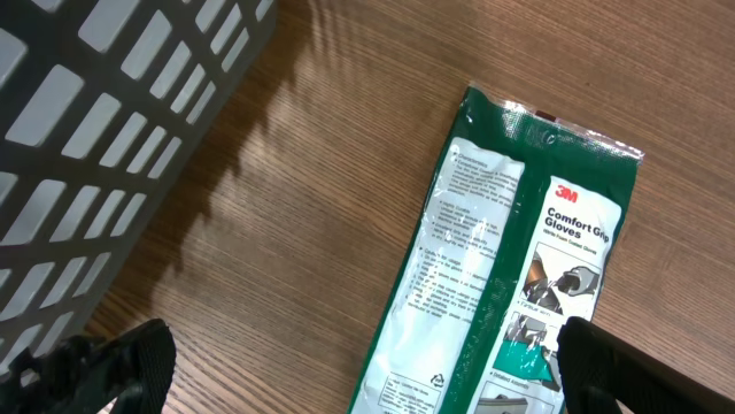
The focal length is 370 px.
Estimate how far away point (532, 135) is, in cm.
26.4
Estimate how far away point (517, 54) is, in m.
0.274
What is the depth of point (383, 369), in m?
0.230
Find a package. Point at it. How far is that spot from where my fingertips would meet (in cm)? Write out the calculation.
Where the fingertips would meet: at (365, 339), depth ≈ 9.5 cm
Package: at (501, 274), depth ≈ 23.8 cm
Forward = object depth - fingertip depth = 23.8 - 9.5 = 14.3 cm
Right of the fingertips ≈ 8.6 cm
Down from the fingertips ≈ 0.9 cm
Straight-line distance = sqrt(forward^2 + right^2 + down^2) = sqrt(14.3^2 + 8.6^2 + 0.9^2) = 16.7 cm
